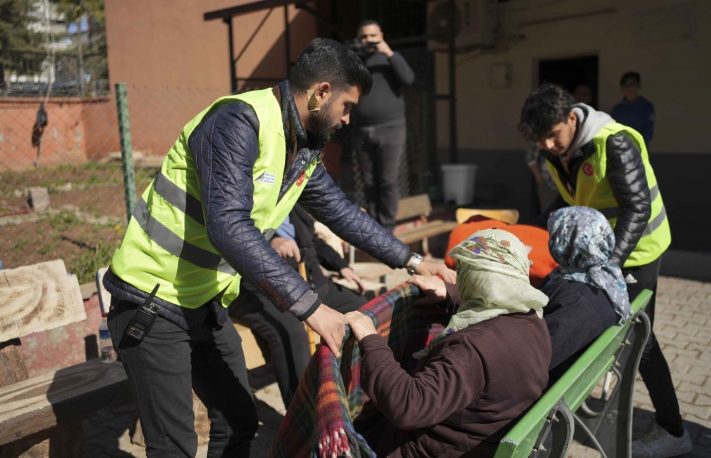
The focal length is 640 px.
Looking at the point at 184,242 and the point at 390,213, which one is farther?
the point at 390,213

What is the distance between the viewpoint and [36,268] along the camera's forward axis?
349 cm

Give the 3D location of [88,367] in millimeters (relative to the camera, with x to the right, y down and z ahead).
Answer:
(-1361, 705, 3266)

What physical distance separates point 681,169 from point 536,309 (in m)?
6.89

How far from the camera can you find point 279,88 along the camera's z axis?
2.07 meters

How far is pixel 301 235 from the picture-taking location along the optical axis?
3.98m

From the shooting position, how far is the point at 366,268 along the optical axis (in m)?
5.01

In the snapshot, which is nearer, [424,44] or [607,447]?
[607,447]

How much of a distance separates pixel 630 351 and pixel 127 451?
8.54 ft

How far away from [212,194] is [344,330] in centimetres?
58

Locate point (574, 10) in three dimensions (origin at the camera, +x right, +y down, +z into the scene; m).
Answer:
(2.95, -2.95, 8.65)

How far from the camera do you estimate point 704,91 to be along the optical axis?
768cm

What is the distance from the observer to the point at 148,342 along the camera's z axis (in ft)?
6.78

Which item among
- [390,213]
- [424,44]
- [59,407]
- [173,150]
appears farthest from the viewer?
[424,44]

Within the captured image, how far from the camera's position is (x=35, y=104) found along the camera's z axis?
11992mm

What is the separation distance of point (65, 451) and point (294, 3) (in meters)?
6.97

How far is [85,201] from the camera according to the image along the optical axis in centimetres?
1037

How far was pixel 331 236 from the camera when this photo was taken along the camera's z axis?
4.76m

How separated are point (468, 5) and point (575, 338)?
25.5ft

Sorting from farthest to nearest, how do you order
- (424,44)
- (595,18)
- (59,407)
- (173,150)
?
1. (424,44)
2. (595,18)
3. (59,407)
4. (173,150)

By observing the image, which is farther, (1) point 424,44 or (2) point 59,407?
(1) point 424,44

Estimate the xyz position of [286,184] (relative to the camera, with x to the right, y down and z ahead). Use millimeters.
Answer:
(-234, -152, 2164)

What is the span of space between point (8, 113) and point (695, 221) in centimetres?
789
